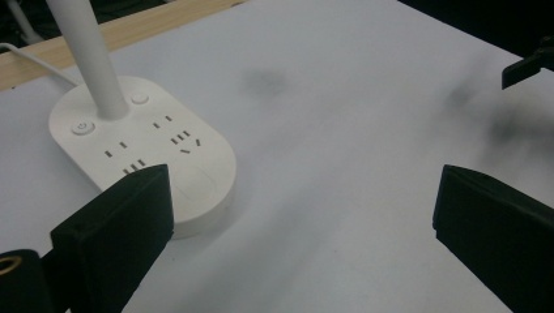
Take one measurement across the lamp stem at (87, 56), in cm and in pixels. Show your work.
Physical size ~ 2.2 cm
Edge pixels: (76, 62), (106, 48)
Size in pixels = sqrt((106 - 76)**2 + (62 - 48)**2) = 33 px
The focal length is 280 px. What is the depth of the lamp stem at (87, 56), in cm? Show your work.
Depth = focal length * physical size / size in pixels = 280 * 2.2 / 33 = 18.7 cm
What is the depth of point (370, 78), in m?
0.38
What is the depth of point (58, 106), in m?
0.24
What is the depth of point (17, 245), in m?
0.20
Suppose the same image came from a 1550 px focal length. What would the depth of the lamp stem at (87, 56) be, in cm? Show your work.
Depth = focal length * physical size / size in pixels = 1550 * 2.2 / 33 = 103.3 cm
